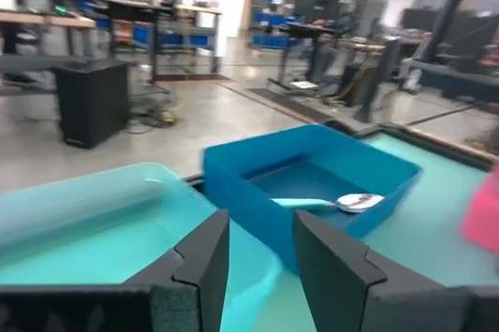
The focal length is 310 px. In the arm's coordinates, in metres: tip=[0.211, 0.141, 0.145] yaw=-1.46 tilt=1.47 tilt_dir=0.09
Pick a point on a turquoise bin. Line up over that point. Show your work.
Turquoise bin: pixel (61, 232)
Spot straight below the gripper: below the image
Offset right in the image ≈ -0.160 m
Offset up in the image ≈ 0.155 m
Image right, in the arm's axes = (cos(yaw), sin(yaw)) = (cos(-1.46), sin(-1.46)) = (0.111, -0.994)
Image up, in the arm's axes = (-sin(yaw), cos(yaw)) = (0.994, 0.111)
Move = offset right × image right + offset up × image up = -0.160 × (0.111, -0.994) + 0.155 × (0.994, 0.111) = (0.136, 0.176) m
Goal = tip + move = (0.211, 0.141) + (0.136, 0.176) = (0.347, 0.317) m
Distance to move = √(0.136² + 0.176²) = 0.222 m
Lined up before moving (within 0.02 m)? 0.222 ≥ 0.02, so no
